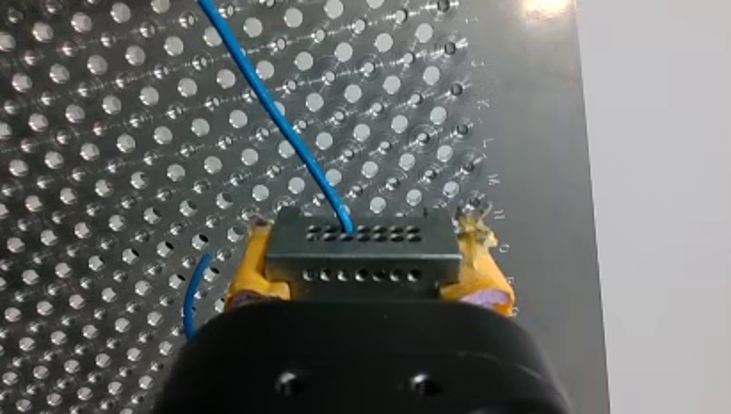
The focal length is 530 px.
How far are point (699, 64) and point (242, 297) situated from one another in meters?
0.271

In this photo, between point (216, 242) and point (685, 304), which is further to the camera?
point (685, 304)

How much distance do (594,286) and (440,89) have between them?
5.64 inches

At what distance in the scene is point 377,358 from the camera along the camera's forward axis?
0.076 metres

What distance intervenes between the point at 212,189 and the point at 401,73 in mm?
116

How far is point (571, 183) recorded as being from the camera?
28.4 centimetres

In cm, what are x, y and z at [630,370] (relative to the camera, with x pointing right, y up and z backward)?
(16.4, -10.2, -33.2)

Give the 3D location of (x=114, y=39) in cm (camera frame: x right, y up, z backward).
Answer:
(-12.3, 8.2, -26.2)

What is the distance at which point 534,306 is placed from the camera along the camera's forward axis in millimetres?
307

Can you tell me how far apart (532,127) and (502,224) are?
0.054 m

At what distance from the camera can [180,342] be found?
1.029 feet

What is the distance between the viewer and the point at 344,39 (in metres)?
0.262

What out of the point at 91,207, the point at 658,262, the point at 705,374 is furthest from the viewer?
the point at 705,374

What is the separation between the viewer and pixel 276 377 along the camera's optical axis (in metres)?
0.073

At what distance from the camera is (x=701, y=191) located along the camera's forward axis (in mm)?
296

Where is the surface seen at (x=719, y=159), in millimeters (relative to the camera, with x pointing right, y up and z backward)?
(191, 26, -291)

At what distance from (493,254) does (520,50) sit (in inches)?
4.28

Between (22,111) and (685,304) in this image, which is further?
(685,304)

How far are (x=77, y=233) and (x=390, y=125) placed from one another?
0.181 metres

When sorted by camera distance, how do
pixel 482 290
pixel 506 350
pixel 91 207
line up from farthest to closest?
pixel 91 207 > pixel 482 290 > pixel 506 350

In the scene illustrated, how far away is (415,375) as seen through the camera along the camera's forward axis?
73 millimetres

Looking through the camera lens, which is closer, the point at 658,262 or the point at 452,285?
the point at 452,285

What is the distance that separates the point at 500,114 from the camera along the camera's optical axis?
27.3 centimetres
